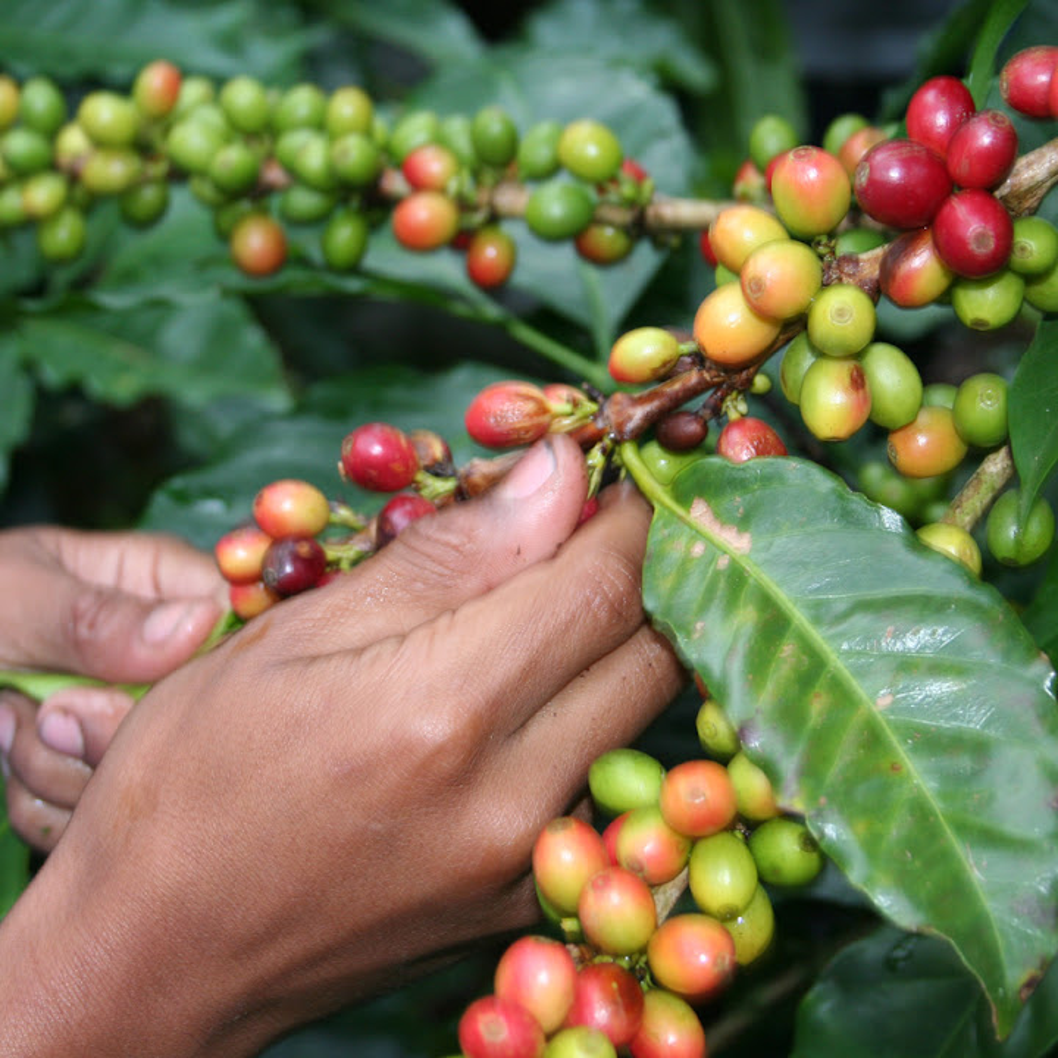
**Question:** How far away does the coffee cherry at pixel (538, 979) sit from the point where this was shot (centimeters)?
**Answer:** 25.9 cm.

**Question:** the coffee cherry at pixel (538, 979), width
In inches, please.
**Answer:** 0.5 in.

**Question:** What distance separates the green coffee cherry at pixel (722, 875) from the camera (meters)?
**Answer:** 0.264 m.

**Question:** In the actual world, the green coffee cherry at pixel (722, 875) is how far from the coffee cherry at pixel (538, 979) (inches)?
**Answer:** 1.3 in.

